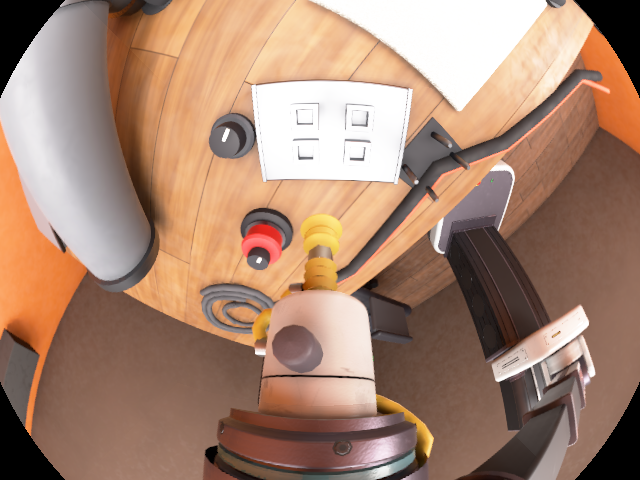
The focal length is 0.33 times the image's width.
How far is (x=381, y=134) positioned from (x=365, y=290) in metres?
0.97

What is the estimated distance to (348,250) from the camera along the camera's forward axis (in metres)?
0.42

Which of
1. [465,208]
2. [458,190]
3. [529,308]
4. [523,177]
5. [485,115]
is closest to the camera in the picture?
[485,115]

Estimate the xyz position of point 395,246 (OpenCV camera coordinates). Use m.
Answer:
(0.155, 0.013, 0.414)

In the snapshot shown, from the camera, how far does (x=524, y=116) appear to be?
197 millimetres

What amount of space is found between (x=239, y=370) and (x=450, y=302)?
1.95 metres

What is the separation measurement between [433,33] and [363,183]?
0.844ft

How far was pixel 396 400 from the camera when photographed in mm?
1585

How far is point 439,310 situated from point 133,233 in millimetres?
2182

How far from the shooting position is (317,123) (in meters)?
0.24

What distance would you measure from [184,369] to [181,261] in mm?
1338

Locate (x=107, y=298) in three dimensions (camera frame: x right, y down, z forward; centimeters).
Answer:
(-173.9, 47.9, 104.8)

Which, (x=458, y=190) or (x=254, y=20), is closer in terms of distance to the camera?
(x=254, y=20)

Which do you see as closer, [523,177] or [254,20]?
[254,20]

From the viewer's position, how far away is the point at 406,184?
0.32m

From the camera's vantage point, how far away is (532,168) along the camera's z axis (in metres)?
0.88

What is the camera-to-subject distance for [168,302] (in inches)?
25.22

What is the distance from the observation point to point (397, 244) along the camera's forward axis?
1.346 ft

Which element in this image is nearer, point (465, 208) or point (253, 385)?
point (465, 208)

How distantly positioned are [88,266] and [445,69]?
0.62m

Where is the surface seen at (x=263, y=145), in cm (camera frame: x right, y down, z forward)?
(-8.1, -13.5, 27.3)

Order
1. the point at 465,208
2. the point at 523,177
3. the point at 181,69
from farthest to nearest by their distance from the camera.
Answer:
the point at 523,177, the point at 465,208, the point at 181,69

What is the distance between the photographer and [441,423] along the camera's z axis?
1069mm
